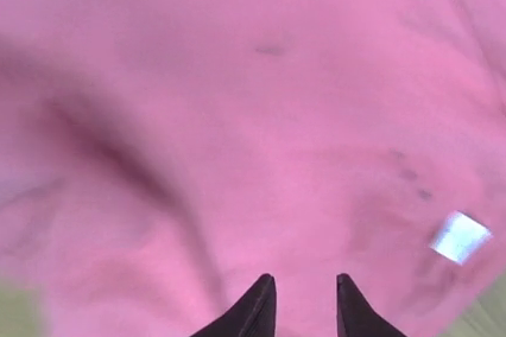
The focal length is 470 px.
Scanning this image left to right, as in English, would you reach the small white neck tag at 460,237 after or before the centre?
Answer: after
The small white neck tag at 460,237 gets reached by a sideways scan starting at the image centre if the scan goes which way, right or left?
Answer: right
